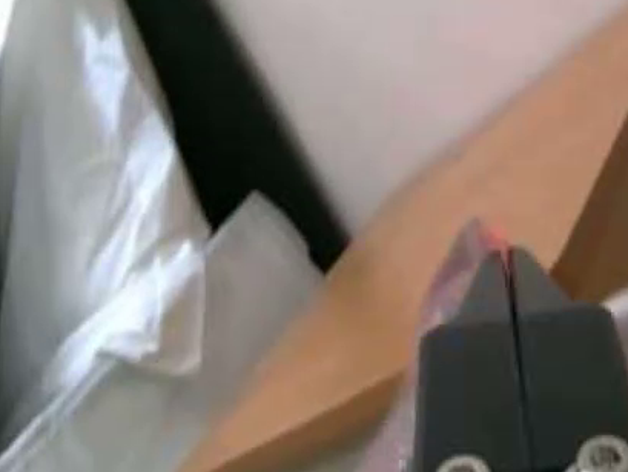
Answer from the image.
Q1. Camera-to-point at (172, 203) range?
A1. About 77.1 cm.

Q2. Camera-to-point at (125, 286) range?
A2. About 74.1 cm.

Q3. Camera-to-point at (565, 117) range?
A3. About 44.7 cm.

